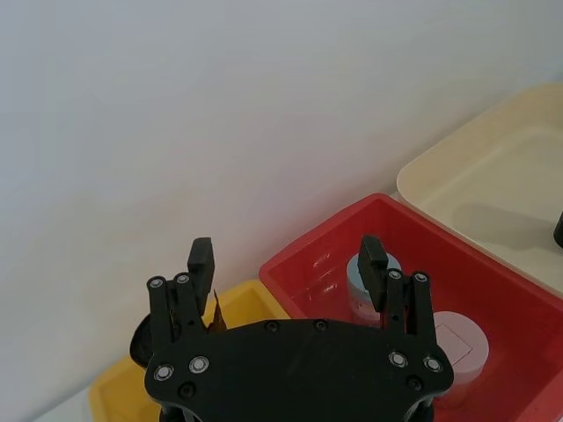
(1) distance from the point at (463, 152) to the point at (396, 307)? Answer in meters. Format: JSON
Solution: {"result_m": 0.423}
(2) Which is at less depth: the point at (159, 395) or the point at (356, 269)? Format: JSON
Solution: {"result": "point at (159, 395)"}
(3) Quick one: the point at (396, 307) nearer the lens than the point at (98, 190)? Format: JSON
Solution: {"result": true}
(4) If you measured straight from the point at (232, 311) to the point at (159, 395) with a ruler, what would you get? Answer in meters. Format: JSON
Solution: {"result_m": 0.249}
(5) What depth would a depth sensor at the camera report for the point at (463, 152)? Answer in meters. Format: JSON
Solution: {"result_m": 0.486}
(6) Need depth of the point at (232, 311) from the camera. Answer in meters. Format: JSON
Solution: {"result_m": 0.343}
